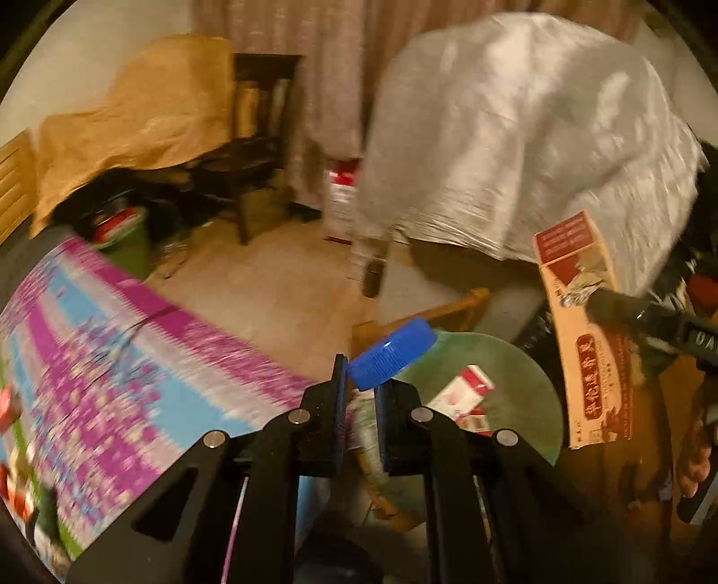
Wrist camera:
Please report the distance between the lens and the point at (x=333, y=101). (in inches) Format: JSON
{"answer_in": 37.0}
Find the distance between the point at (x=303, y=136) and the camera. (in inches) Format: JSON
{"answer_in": 49.0}
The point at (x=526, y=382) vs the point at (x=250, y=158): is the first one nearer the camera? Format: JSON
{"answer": true}
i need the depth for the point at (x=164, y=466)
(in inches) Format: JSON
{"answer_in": 8.0}
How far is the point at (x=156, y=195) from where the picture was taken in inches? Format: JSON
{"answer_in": 40.5}
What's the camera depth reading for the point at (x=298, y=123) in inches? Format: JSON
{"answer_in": 47.0}
